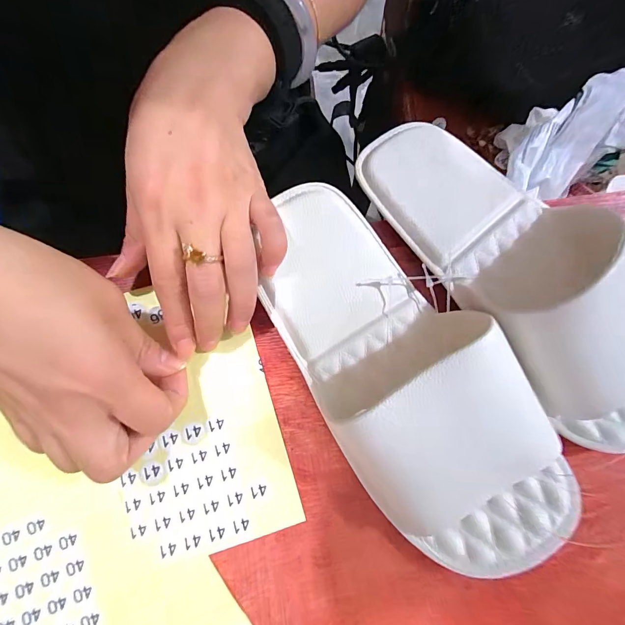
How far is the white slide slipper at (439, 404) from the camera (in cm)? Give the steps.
Opposite edges: (309, 184), (519, 574)
Actual span parallel to the image plane ≈ 23.8 cm
Span in the image = √((519 - 309)² + (574 - 184)²) = 443 px
Focal length ≈ 340 px
Depth = focal length · actual span / span in the image = 340 · 23.8 / 443 = 18.3 cm
